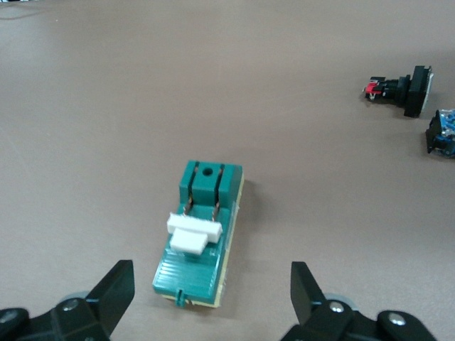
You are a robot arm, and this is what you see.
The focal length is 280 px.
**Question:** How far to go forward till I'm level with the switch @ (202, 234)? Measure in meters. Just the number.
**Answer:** 0.030

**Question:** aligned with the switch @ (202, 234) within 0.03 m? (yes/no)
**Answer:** Yes.

